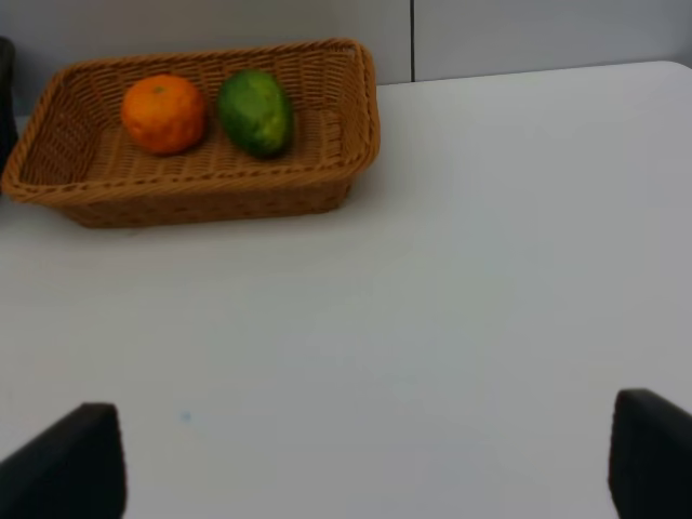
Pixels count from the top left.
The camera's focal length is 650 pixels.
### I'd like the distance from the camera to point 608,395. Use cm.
Roughly 40.0 cm from the viewpoint.

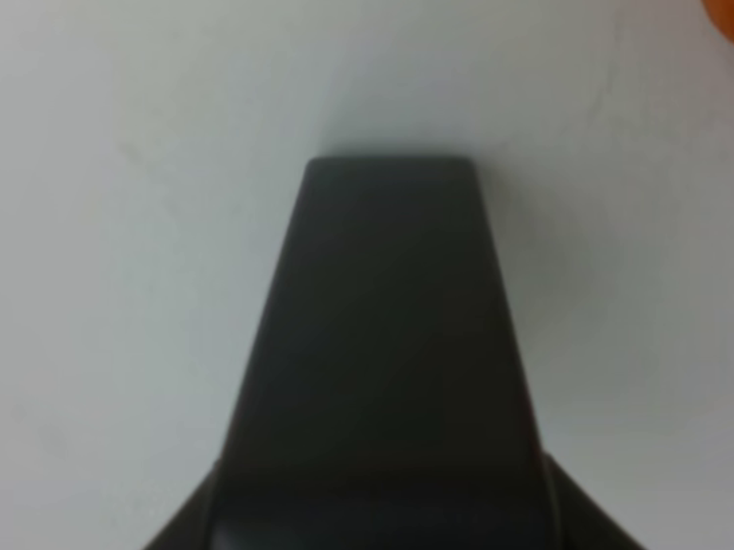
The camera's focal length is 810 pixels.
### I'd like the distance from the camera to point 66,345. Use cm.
Roughly 18.9 cm from the viewpoint.

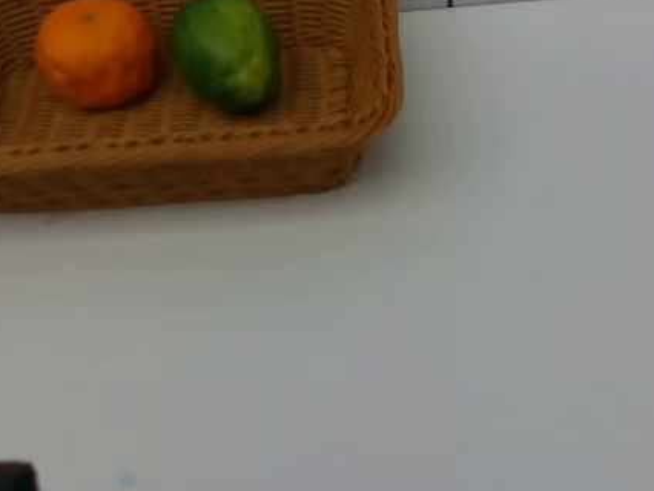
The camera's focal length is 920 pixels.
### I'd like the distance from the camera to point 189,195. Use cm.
Roughly 54.4 cm from the viewpoint.

